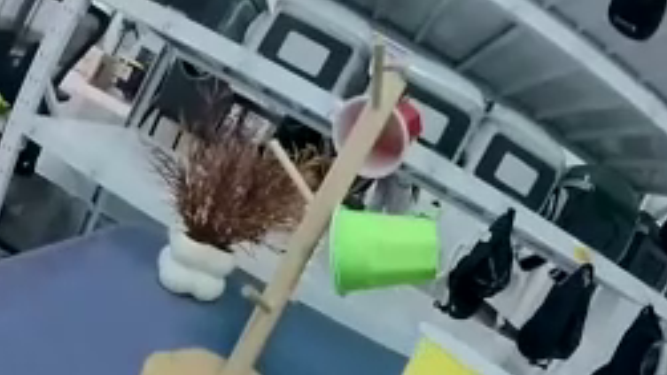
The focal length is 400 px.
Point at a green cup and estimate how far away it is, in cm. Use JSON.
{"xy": [378, 251], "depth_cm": 29.1}
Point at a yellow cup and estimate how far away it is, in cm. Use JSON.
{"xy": [450, 373], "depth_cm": 17.1}
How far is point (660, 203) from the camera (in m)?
1.382
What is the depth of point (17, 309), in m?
0.300
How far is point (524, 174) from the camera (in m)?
1.050
